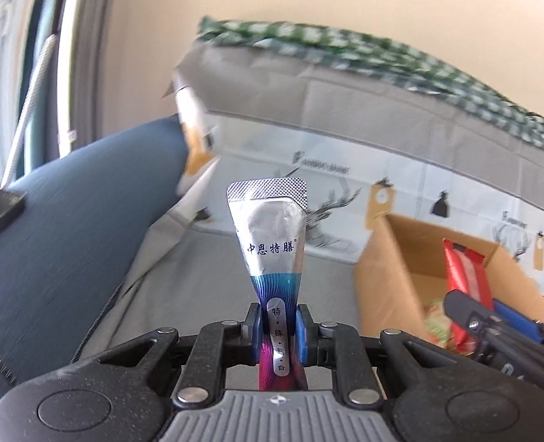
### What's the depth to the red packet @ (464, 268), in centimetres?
about 16.1 cm

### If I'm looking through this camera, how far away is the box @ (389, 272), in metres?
about 0.342 m

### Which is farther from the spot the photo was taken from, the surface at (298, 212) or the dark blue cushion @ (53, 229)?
the dark blue cushion @ (53, 229)

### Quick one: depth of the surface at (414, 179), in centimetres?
about 63.8 cm

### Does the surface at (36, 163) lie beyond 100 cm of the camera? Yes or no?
no

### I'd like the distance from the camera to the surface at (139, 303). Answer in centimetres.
about 32.3 cm

